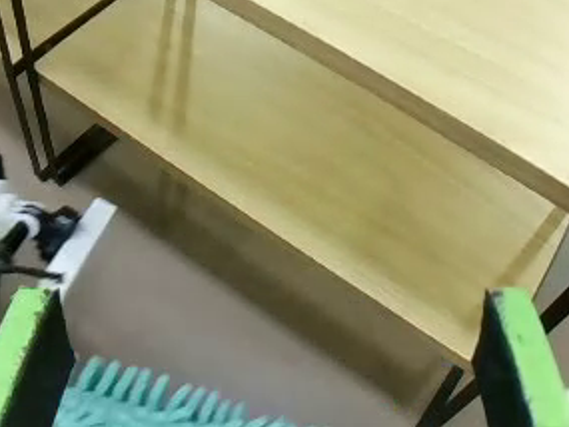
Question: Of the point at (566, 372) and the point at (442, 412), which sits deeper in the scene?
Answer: point at (566, 372)

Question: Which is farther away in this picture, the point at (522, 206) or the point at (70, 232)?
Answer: point at (522, 206)

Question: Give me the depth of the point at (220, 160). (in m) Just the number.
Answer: 0.500

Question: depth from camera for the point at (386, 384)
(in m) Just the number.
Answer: 0.596

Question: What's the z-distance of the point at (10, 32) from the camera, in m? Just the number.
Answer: 0.534

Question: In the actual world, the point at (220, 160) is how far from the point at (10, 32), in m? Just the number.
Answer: 0.206

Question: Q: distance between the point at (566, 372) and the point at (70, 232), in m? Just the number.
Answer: 0.461

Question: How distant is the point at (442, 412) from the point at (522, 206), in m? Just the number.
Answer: 0.165

